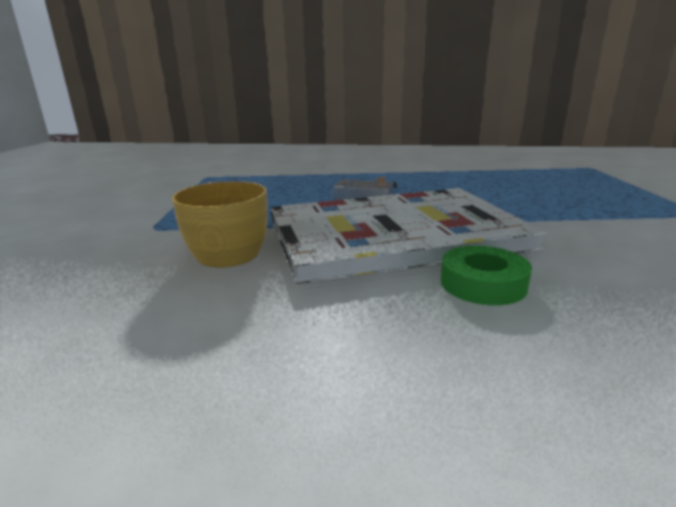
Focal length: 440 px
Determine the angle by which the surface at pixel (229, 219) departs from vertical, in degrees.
approximately 2°

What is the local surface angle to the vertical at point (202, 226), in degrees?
approximately 3°

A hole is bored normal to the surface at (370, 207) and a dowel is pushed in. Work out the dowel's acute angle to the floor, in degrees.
approximately 90°

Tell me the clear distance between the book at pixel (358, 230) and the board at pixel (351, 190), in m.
approximately 0.012 metres

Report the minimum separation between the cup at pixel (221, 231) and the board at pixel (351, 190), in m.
approximately 0.138 metres

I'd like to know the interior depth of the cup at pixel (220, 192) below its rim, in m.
approximately 0.056 metres

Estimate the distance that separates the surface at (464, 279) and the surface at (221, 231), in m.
approximately 0.191 metres

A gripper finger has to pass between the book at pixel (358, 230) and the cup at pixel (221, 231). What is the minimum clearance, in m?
approximately 0.013 metres

